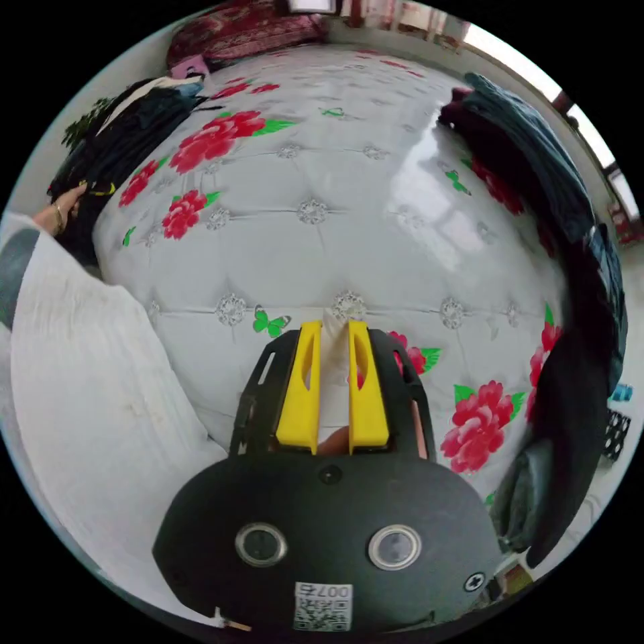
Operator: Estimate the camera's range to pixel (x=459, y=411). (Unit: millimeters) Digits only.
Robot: 169
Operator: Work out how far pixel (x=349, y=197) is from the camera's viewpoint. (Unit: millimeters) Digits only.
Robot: 179
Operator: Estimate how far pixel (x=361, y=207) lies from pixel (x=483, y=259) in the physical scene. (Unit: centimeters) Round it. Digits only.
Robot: 17
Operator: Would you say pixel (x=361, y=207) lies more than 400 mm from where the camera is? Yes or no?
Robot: No.
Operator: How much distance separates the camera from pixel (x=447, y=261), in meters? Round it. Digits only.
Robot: 0.18
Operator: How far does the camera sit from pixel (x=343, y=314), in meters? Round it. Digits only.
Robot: 0.17
